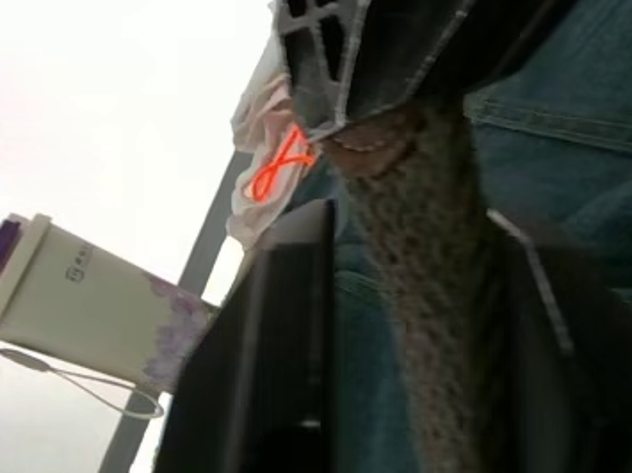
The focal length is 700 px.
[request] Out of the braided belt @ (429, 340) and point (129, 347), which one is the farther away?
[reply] point (129, 347)
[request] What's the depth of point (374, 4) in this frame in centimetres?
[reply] 6.9 centimeters
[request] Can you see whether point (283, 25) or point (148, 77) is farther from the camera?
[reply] point (148, 77)
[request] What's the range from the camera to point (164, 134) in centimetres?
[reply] 80.5 centimeters
